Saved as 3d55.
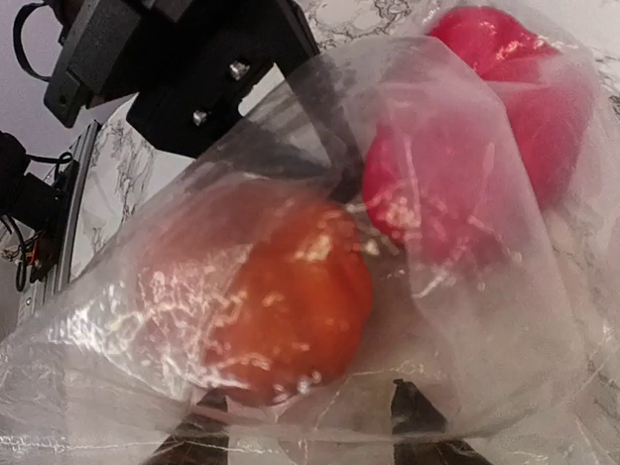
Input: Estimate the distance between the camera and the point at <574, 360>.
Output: approx. 0.088 m
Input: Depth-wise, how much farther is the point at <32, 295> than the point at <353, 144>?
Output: approx. 0.181 m
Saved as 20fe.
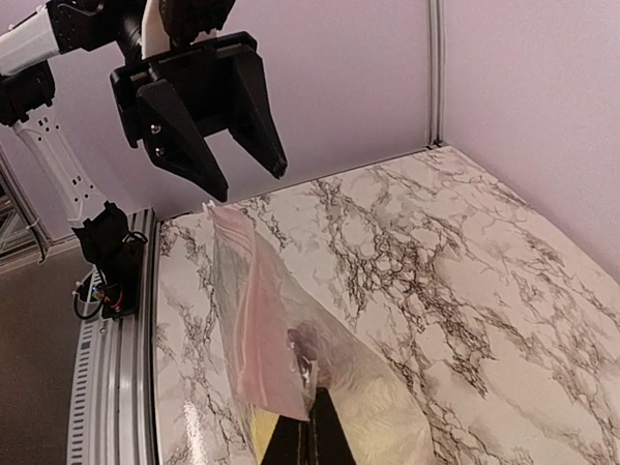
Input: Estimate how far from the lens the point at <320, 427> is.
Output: approx. 0.073 m
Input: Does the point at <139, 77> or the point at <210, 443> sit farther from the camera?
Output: the point at <210, 443>
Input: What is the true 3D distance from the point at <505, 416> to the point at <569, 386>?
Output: approx. 0.101 m
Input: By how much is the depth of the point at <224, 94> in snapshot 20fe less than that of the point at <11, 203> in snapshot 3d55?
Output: 0.071 m
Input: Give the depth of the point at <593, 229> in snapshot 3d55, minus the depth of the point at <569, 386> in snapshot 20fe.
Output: -0.233 m
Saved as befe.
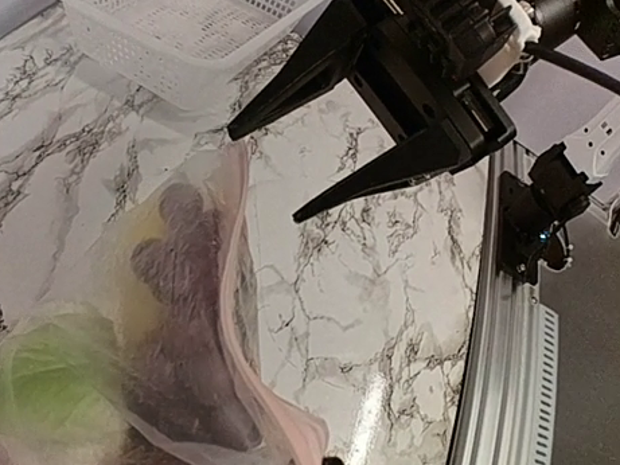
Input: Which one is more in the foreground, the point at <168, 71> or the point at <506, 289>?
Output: the point at <168, 71>
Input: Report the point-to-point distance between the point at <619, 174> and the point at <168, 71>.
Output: approx. 0.777 m
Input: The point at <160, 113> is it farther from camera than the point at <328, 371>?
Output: yes
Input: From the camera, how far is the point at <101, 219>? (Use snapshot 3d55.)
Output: approx. 0.290 m
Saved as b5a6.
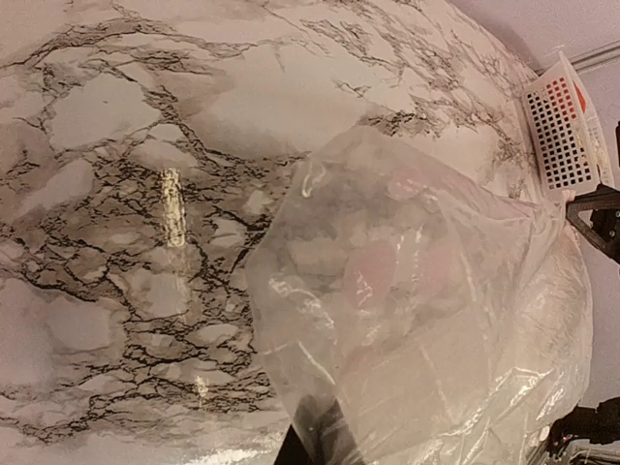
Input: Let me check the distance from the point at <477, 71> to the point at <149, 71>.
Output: approx. 0.395 m
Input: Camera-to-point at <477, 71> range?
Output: approx. 0.360 m
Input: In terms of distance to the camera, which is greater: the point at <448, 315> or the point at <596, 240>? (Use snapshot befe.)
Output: the point at <596, 240>
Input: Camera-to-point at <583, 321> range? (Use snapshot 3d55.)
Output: approx. 0.092 m
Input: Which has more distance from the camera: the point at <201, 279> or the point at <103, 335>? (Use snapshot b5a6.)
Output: the point at <201, 279>
